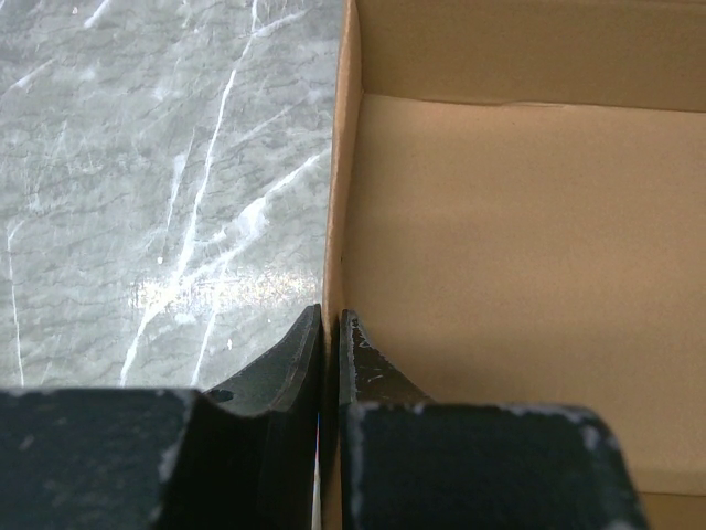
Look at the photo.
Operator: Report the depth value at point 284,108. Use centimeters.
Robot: 20.9 cm
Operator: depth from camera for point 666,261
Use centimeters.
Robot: 20.0 cm
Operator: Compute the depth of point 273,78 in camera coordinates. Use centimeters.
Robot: 21.2 cm
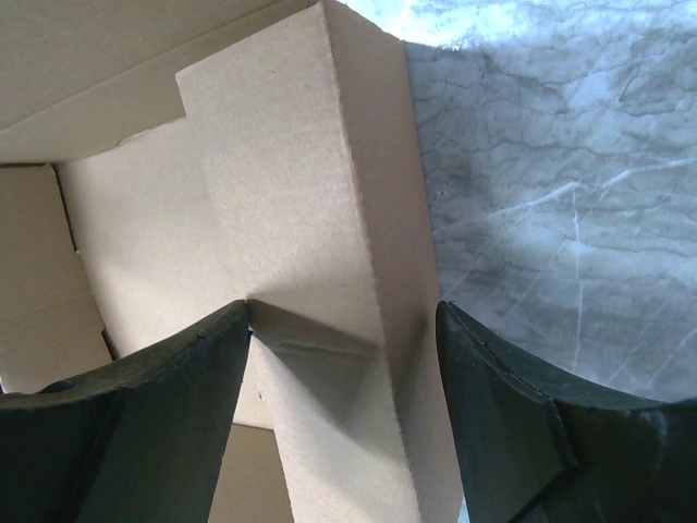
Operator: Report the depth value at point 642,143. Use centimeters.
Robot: 12.9 cm
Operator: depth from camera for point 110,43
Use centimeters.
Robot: 12.1 cm
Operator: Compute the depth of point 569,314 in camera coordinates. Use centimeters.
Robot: 15.3 cm
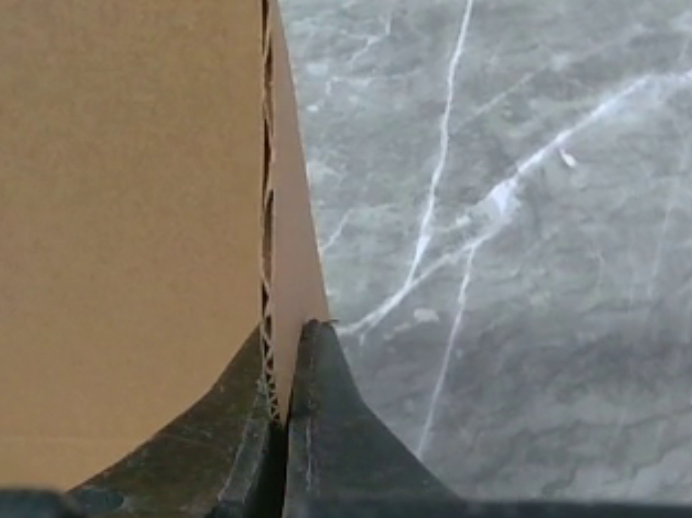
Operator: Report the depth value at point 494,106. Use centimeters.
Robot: 35.1 cm
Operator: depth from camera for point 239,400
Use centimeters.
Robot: 10.6 cm
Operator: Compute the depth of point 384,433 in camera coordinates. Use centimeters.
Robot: 9.6 cm
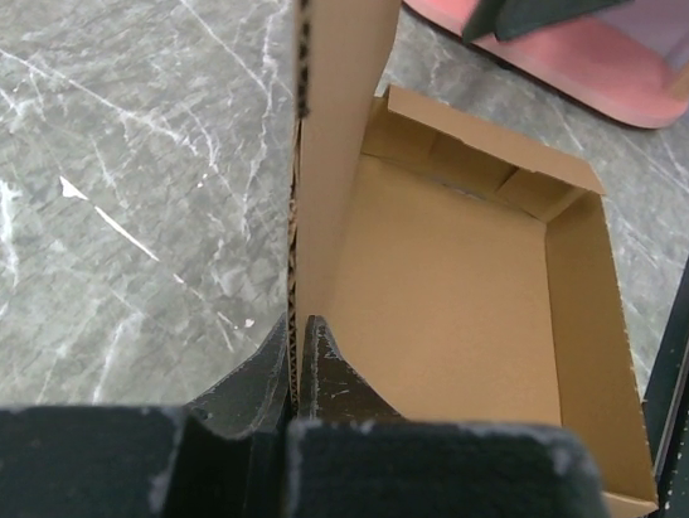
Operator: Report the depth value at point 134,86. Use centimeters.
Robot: 41.5 cm
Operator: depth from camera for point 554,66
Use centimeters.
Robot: 56.7 cm
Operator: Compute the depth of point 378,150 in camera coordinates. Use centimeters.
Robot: 40.9 cm
